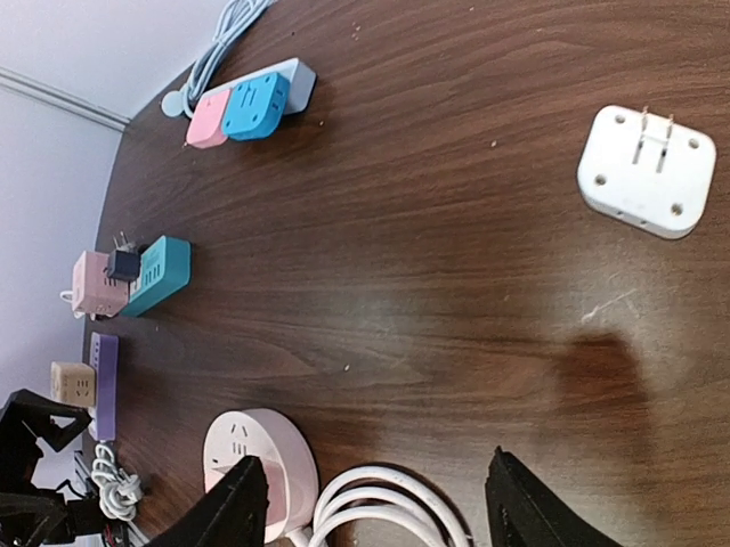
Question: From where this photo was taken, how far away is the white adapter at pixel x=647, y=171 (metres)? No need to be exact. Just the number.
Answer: 0.14

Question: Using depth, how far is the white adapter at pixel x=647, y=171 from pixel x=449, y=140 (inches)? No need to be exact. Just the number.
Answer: 5

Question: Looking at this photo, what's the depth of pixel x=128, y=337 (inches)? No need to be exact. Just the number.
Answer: 18

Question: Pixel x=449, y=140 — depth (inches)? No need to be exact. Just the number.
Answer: 9

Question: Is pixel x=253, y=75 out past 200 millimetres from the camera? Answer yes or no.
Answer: yes

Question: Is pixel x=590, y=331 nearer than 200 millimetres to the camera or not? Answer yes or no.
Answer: yes

